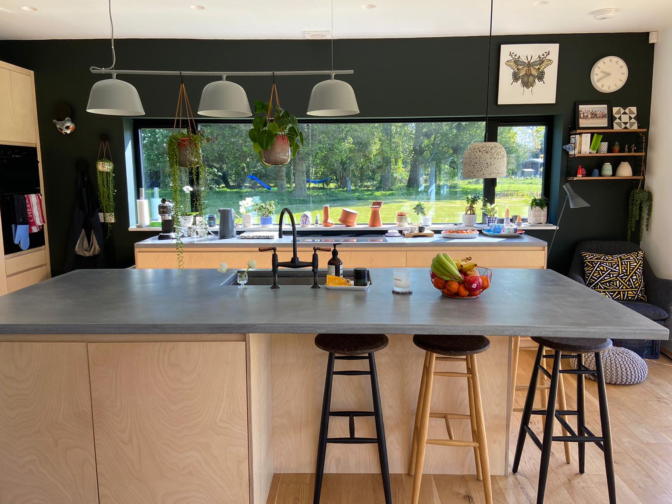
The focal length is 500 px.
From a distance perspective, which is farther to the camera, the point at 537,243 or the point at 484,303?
the point at 537,243

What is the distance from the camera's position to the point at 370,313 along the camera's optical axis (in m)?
2.04

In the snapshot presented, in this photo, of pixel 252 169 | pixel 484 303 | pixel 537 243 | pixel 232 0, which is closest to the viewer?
pixel 484 303

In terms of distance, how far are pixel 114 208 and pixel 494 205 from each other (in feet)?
12.2

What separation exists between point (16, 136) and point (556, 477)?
485cm

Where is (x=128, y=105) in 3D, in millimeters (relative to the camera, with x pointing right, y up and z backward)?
(-1022, 723, -2467)

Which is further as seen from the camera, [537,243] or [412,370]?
[537,243]

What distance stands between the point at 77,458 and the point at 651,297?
14.2 ft

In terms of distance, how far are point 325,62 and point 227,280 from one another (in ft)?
8.99

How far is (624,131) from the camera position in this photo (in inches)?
176

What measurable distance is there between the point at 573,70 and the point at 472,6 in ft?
4.65

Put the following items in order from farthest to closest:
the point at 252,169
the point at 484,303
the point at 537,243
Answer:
the point at 252,169 > the point at 537,243 > the point at 484,303

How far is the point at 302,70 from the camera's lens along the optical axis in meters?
4.59

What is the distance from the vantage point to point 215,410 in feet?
6.61

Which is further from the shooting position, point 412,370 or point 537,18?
point 537,18

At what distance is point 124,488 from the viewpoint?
2069mm

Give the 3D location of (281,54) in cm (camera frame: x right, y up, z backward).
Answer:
(-51, 183, -464)

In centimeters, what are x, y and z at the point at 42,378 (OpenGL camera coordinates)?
(-118, -51, -202)

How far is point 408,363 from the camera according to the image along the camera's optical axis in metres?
2.46

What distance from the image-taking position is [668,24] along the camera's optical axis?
13.8 feet

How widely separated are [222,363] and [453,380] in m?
1.16

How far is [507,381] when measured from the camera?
2451 mm

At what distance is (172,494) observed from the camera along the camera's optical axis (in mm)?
2069
